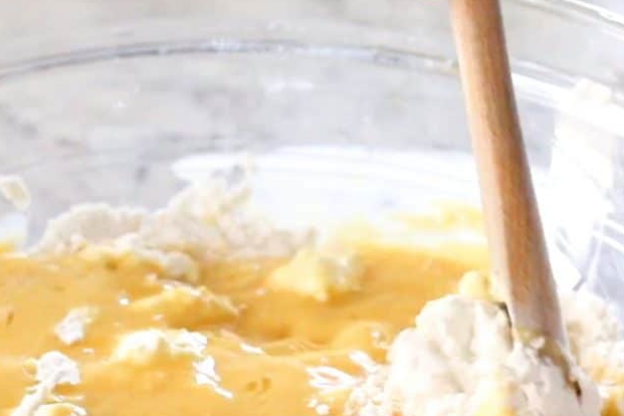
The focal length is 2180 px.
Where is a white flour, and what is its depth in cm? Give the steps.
Location: (472, 380)
Endpoints: (372, 372), (600, 405)
Size in the image = sqrt((600 - 372)^2 + (405 - 372)^2) = 230 px
True size ≈ 5.9 cm
Distance from the camera = focal length * true size / size in the image = 2180 * 5.9 / 230 = 55.9 cm
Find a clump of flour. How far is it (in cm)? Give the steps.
Location: (179, 230)
Endpoints: (45, 232), (313, 230)
Size in the image = sqrt((313 - 45)^2 + (232 - 230)^2) = 268 px
True size ≈ 8.1 cm
Distance from the camera = focal length * true size / size in the image = 2180 * 8.1 / 268 = 65.9 cm
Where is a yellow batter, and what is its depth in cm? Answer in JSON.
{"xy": [142, 400], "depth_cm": 57.1}
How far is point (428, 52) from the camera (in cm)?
66.7
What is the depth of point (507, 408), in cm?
53.0
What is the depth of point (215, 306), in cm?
61.8
